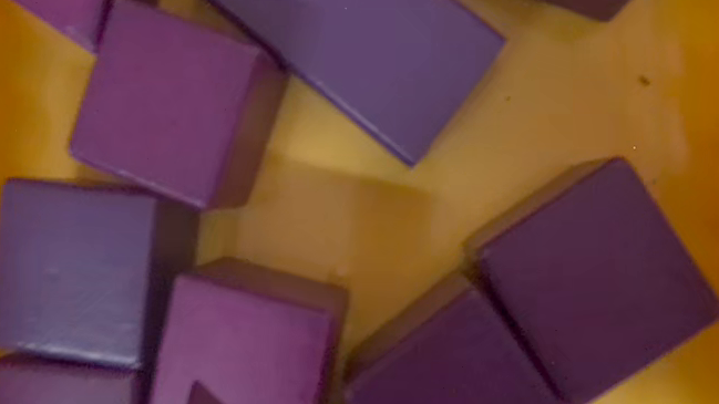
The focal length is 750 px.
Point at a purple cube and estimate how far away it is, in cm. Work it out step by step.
Location: (588, 270)
Edge pixels: (517, 329), (671, 226)
Span in the image = √((671 − 517)² + (329 − 226)²) = 185 px
Physical span ≈ 2.9 cm
Depth = focal length × physical span ÷ span in the image = 750 × 2.9 ÷ 185 = 11.8 cm
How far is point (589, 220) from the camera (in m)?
0.123
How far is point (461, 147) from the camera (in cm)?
15.5
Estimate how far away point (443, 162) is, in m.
0.156
